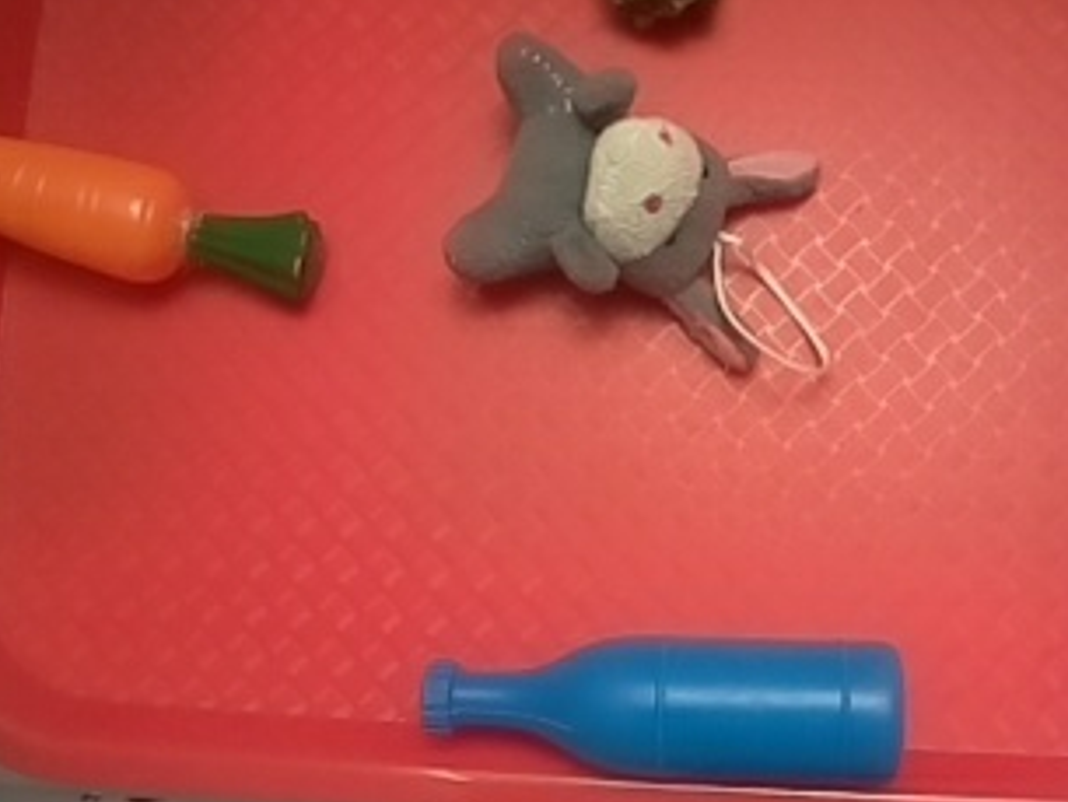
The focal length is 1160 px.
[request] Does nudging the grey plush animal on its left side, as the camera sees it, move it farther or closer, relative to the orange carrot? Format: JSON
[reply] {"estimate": "farther"}
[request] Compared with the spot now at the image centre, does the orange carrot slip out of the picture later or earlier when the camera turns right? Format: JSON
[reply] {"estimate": "earlier"}
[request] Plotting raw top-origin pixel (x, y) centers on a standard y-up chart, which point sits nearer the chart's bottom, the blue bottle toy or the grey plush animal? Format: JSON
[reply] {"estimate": "the grey plush animal"}
